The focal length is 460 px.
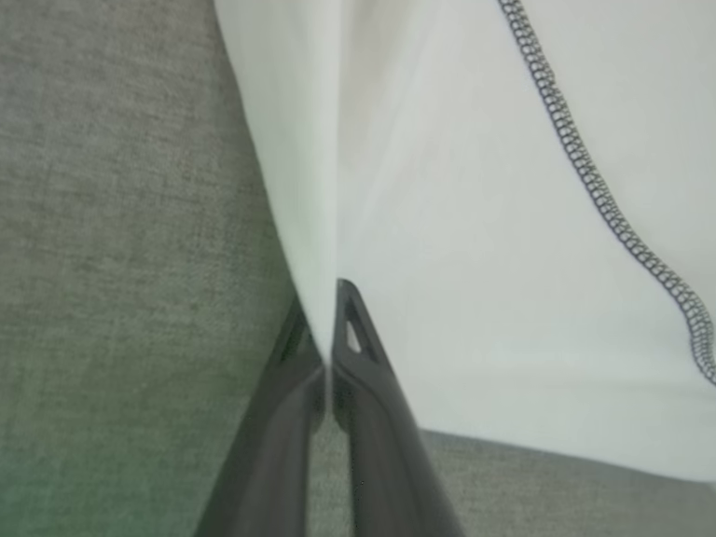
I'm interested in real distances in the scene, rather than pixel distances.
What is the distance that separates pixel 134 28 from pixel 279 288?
0.063 meters

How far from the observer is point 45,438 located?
0.265 feet

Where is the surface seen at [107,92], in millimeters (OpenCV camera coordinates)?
(-50, -36, 86)

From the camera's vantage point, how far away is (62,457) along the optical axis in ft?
0.269

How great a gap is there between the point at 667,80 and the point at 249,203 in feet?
0.447

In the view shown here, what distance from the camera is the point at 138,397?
0.288 ft

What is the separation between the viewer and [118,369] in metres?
0.086

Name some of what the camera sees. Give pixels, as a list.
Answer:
- fabric (461, 176)

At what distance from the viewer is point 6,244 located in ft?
0.257

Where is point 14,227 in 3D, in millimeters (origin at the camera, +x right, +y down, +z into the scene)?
(-65, -8, 79)

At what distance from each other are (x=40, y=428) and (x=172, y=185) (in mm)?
54

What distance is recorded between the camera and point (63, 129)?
0.271ft

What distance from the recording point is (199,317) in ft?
0.305

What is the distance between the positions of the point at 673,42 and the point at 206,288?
160 mm

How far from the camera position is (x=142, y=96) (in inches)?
3.51

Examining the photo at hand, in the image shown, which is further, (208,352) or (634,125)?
(634,125)

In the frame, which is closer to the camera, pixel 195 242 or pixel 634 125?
pixel 195 242
